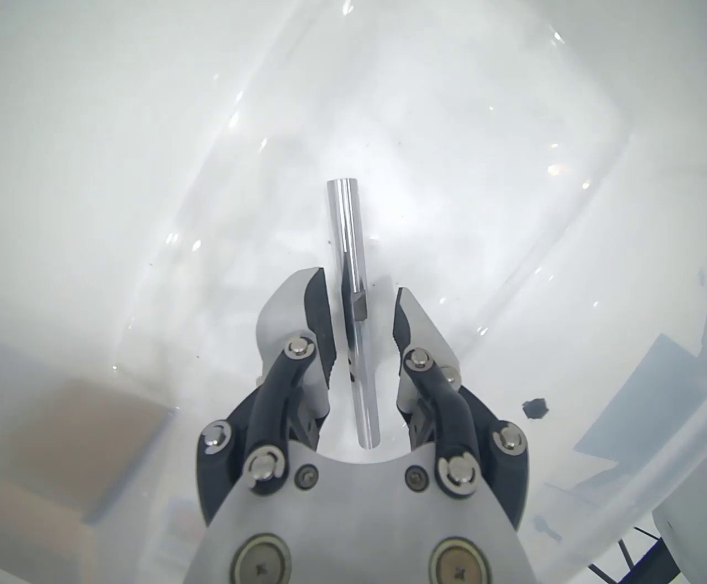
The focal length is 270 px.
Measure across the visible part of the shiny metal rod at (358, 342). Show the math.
Actual size ≈ 15.3 cm
Opposite edges: (341, 178), (369, 448)
Size in the image = √((369 − 341)² + (448 − 178)²) = 271 px
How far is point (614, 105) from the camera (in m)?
0.126
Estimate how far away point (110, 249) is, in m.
0.123
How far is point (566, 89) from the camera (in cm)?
12.3
